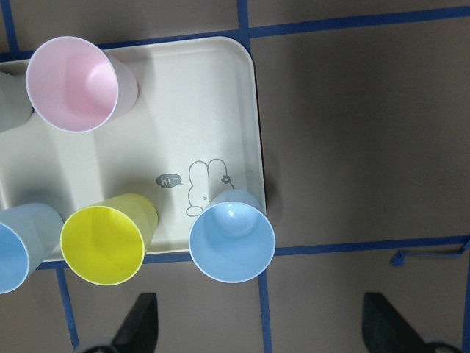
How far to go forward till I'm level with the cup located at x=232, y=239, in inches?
Roughly 8.4 inches
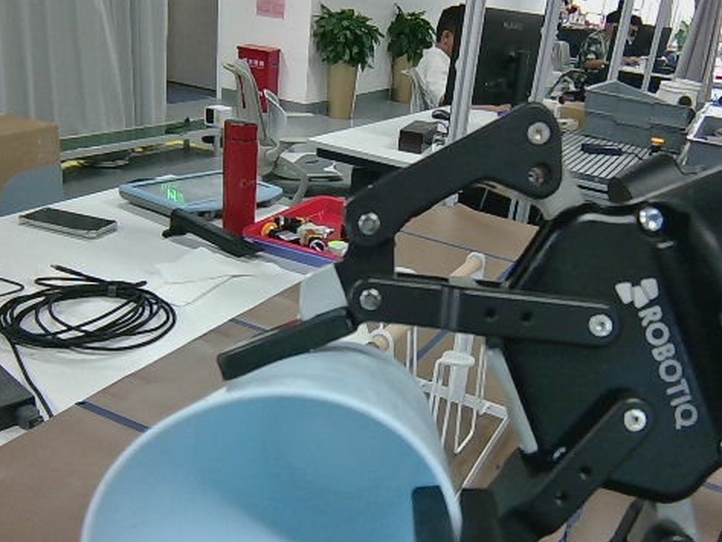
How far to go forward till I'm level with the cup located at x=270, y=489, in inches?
Roughly 1.7 inches
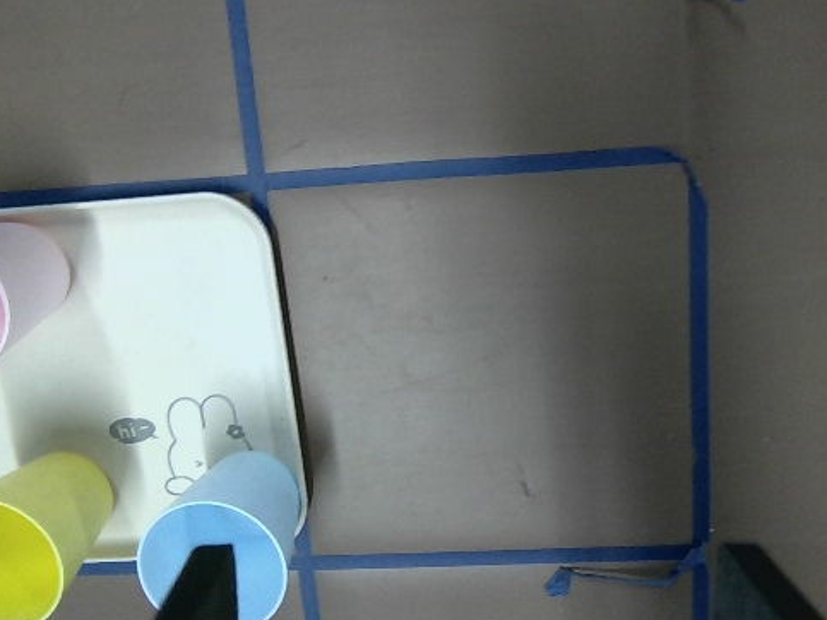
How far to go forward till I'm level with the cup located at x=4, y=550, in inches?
Roughly 11.1 inches
